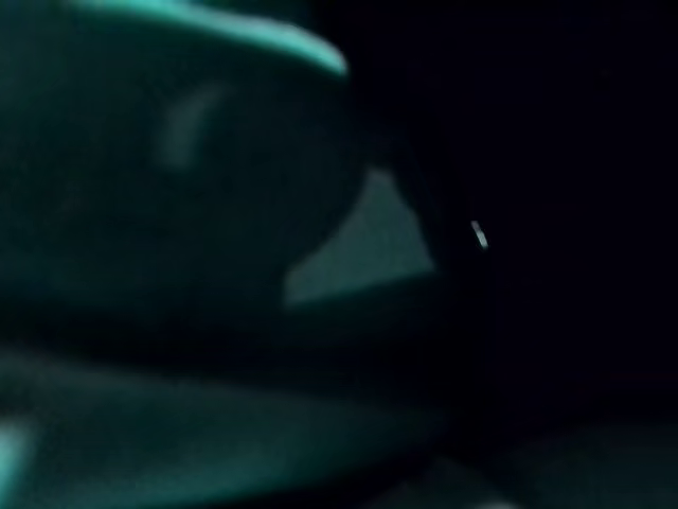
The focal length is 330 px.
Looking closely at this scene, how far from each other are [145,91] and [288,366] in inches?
3.12

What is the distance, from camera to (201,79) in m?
0.082

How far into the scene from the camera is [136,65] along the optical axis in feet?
0.257

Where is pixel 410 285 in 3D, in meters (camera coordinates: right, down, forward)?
(0.020, 0.004, 0.105)

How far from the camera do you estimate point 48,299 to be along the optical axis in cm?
7.1

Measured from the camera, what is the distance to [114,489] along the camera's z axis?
0.218 ft

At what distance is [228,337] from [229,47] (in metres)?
0.073

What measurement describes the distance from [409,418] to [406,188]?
72mm

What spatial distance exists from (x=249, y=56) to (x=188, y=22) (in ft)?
0.050

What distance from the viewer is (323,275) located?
0.097 metres

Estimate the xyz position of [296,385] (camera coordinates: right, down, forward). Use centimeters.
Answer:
(-1.4, 3.0, 8.8)

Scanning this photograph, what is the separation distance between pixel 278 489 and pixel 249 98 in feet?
0.324

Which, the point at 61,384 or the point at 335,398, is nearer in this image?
the point at 61,384

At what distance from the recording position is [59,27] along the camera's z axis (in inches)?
3.62

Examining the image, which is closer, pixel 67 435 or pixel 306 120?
pixel 67 435

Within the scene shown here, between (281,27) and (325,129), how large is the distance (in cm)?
2.8

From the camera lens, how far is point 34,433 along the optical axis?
6.1cm

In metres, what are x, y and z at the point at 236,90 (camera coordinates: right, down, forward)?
(-0.029, -0.048, 0.087)

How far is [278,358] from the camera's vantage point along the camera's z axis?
0.088 m

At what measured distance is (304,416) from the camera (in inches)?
3.41

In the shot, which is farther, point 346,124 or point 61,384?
point 346,124
